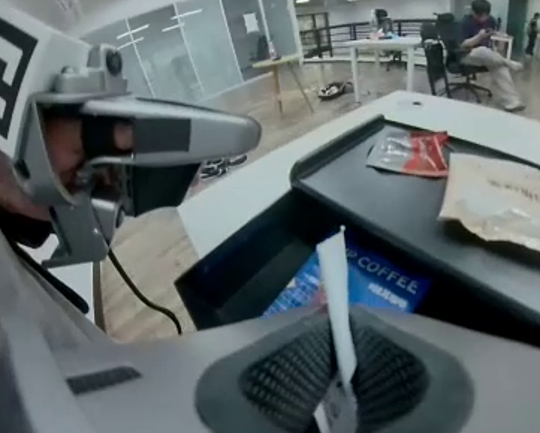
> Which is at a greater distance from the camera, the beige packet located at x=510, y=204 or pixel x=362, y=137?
pixel x=362, y=137
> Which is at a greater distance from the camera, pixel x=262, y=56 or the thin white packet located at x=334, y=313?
pixel x=262, y=56
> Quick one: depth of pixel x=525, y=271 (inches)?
roughly 2.7 in
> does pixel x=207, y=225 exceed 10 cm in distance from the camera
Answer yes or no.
yes
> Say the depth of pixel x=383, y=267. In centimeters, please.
roughly 15.3 cm
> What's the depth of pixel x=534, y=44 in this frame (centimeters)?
roughly 149.3 cm
